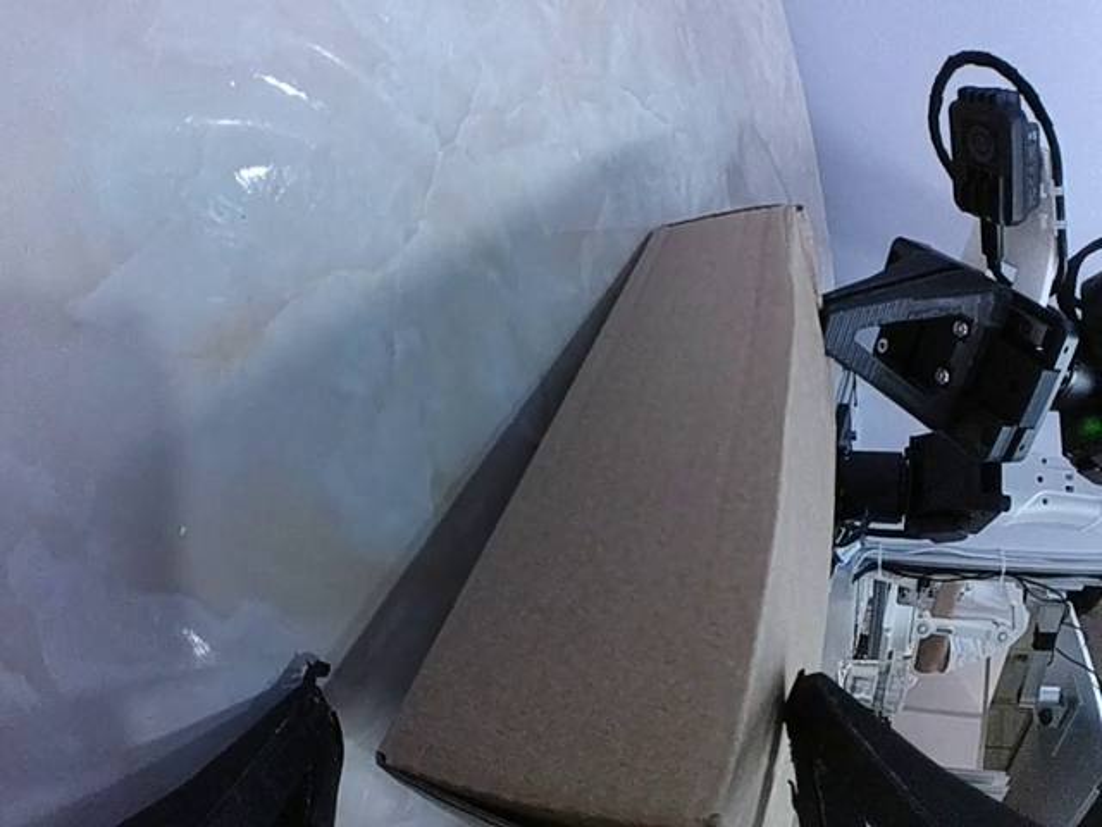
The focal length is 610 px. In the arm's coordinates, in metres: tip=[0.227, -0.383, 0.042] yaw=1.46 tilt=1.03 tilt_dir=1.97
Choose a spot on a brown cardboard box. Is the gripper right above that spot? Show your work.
Brown cardboard box: at (625, 641)
Spot straight below the gripper: (560, 715)
Error right in the image: about 0.000 m
Error up in the image: about 0.017 m
Image right, in the arm's axes = (cos(yaw), sin(yaw)) = (cos(1.46), sin(1.46)) = (0.111, 0.994)
Image up, in the arm's axes = (-sin(yaw), cos(yaw)) = (-0.994, 0.111)
Move = error right * image right + error up * image up = 0.000 * (0.111, 0.994) + 0.017 * (-0.994, 0.111) = (-0.017, 0.002) m
New position = tip + move = (0.227, -0.383) + (-0.017, 0.002) = (0.210, -0.381) m
Distance to move = sqrt((-0.017)^2 + 0.002^2) = 0.017 m
Lined up (within 0.02 m)? 0.017 < 0.02, so yes
